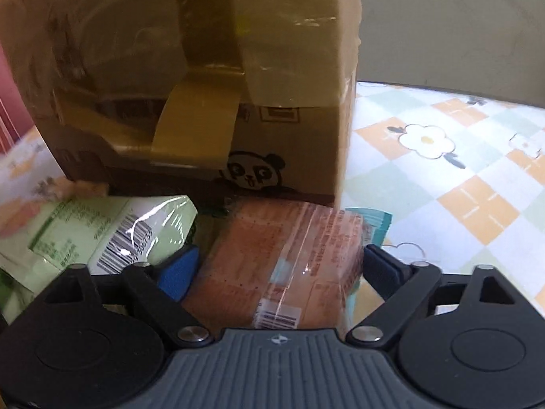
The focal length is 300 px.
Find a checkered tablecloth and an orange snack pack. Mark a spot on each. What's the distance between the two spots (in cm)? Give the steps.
Checkered tablecloth: at (480, 183), depth ≈ 20.8 cm
Orange snack pack: at (282, 263), depth ≈ 13.2 cm
Difference across the image ≈ 17.0 cm
Depth difference = 20.8 - 13.2 = 7.6 cm
Total distance = √(difference across the image² + depth difference²) = √(17.0² + 7.6²) = 18.6 cm
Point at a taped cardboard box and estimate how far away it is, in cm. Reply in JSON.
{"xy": [194, 64], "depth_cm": 13.1}
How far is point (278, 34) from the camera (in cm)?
11.3
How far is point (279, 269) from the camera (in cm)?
12.9
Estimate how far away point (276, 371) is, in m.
0.046
